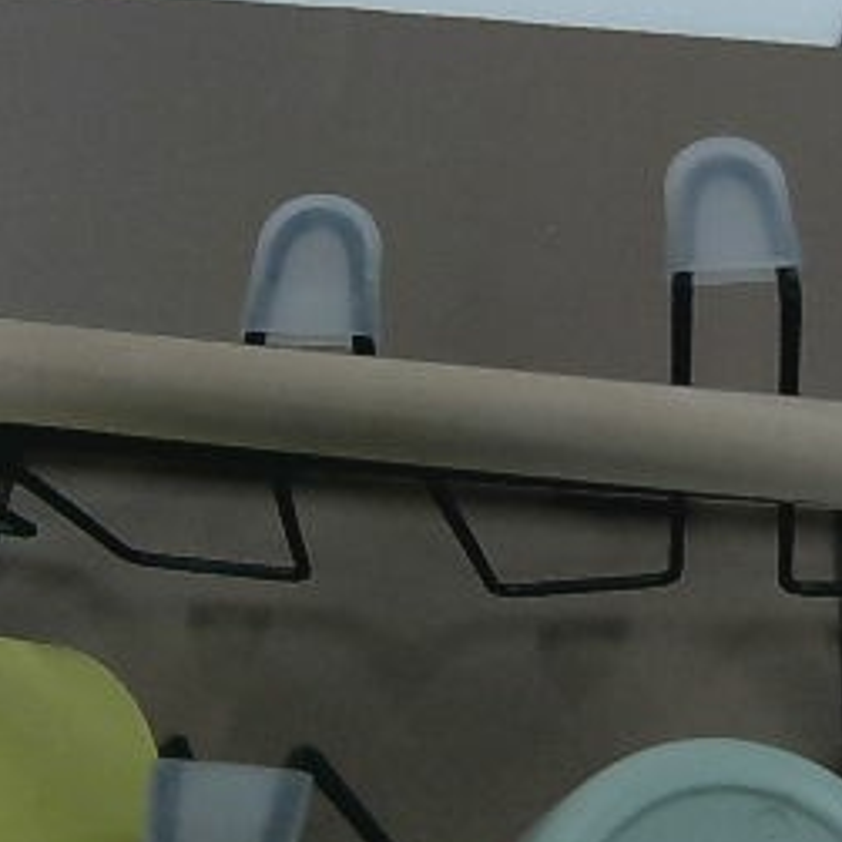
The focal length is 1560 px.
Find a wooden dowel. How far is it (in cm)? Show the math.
Location: (494, 421)
Edge pixels: (275, 448), (284, 354)
Size in the image = √((284 - 275)² + (448 - 354)²) = 94 px
True size ≈ 1.3 cm
Depth = focal length · true size / size in the image = 1560 · 1.3 / 94 = 21.6 cm
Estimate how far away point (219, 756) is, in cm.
35.9
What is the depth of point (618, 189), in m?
0.434
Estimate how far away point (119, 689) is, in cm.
27.0
